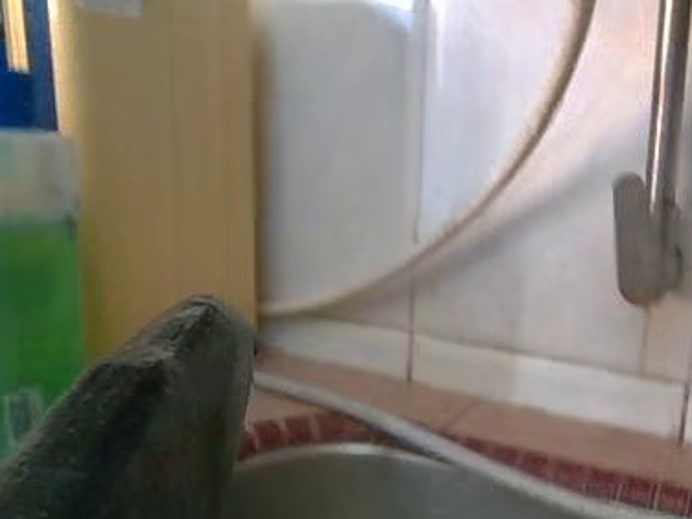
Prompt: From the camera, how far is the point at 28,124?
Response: about 34.3 cm

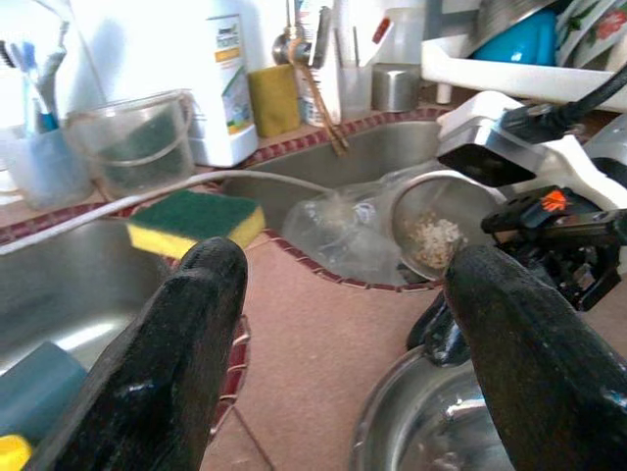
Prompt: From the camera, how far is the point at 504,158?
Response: about 19.3 cm

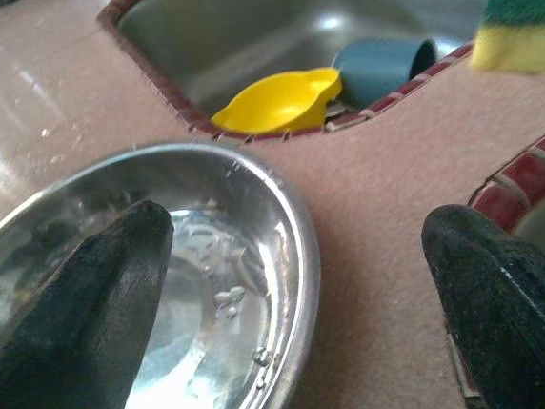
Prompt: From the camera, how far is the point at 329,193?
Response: about 15.8 cm

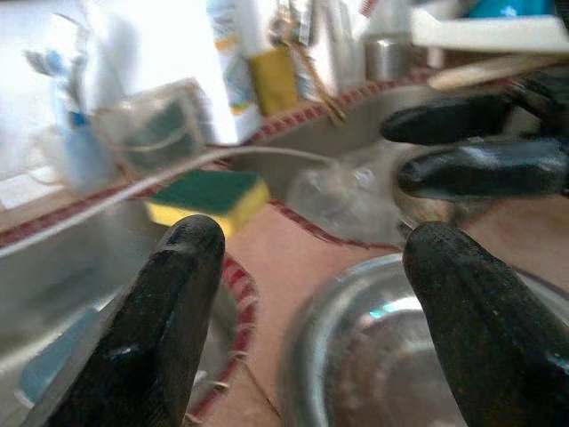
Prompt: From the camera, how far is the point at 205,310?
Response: about 8.7 cm

